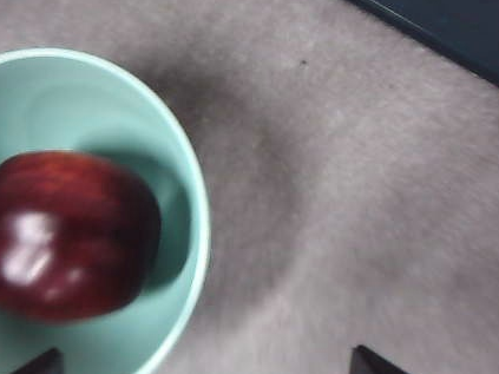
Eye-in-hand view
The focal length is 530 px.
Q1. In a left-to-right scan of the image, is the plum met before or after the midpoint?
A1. before

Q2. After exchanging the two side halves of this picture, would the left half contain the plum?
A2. no

